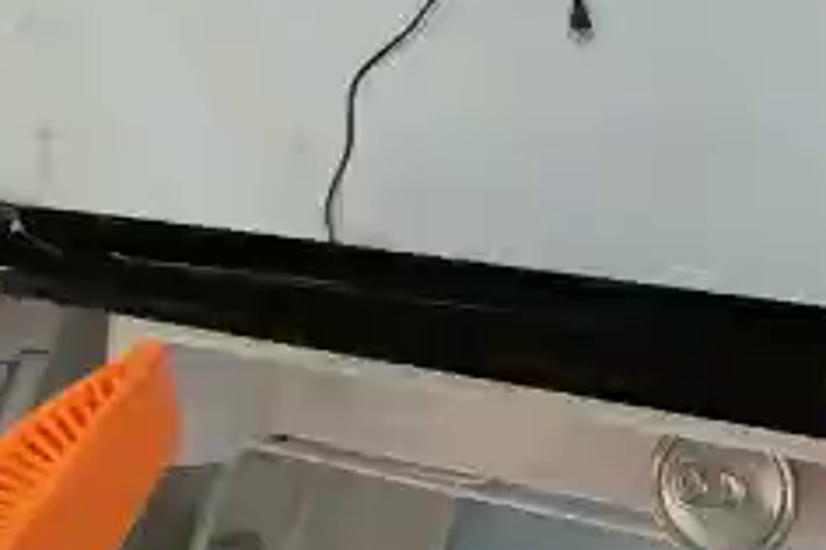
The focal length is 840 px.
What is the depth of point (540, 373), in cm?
28.9
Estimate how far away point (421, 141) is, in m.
1.249
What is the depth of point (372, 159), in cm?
126.7
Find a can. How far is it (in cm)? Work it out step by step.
Pixel: (729, 502)
Edge pixels: (656, 493), (794, 516)
Apparent size = sqrt((794 - 656)**2 + (516 - 493)**2) = 140 px
Physical size ~ 5.0 cm
Distance from the camera = focal length * physical size / apparent size = 840 * 5.0 / 140 = 30.0 cm
